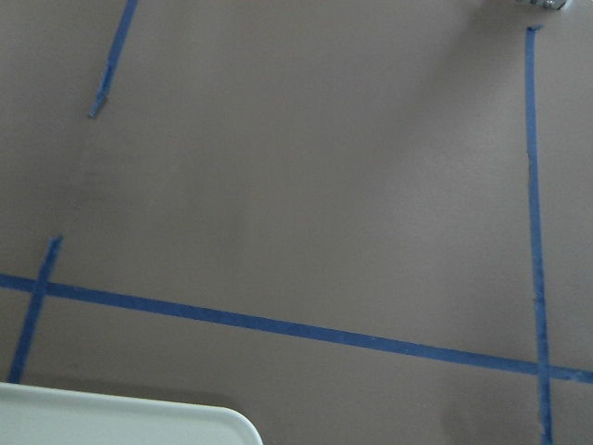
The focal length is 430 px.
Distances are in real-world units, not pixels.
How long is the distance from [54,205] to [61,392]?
0.507 ft

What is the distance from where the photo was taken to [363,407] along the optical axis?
337mm

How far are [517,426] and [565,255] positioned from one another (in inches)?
6.09

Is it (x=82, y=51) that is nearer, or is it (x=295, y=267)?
(x=295, y=267)

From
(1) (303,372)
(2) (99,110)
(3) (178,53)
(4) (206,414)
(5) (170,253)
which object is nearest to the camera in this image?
(4) (206,414)

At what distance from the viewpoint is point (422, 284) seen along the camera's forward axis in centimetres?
37.0

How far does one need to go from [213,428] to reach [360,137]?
0.280 metres

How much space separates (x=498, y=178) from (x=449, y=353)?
0.560 ft

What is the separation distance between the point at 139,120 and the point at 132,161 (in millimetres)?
44

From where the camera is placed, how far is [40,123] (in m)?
0.395

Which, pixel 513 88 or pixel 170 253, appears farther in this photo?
pixel 513 88

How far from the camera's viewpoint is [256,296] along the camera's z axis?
0.360 meters

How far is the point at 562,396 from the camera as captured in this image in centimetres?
34.6

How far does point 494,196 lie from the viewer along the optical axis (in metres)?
0.399

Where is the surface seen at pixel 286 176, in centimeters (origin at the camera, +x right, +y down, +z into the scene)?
(-0.9, -4.4, 39.6)

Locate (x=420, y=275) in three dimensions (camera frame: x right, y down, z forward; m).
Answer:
(0.106, 0.044, 0.372)

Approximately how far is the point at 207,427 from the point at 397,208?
239 mm

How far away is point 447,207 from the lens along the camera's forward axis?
39.3 cm

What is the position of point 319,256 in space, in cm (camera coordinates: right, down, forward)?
(1.9, 2.7, 37.3)

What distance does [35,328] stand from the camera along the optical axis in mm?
339

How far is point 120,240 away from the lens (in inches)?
14.42

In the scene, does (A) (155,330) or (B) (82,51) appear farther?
(B) (82,51)

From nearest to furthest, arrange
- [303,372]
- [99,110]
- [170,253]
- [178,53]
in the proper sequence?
[303,372] < [170,253] < [99,110] < [178,53]
